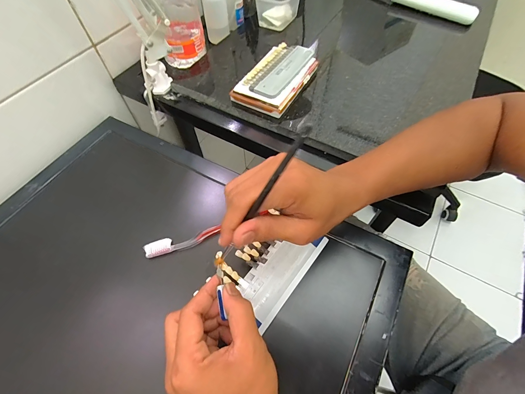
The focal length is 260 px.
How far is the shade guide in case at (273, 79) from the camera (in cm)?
44.9
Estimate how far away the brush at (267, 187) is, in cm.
21.9
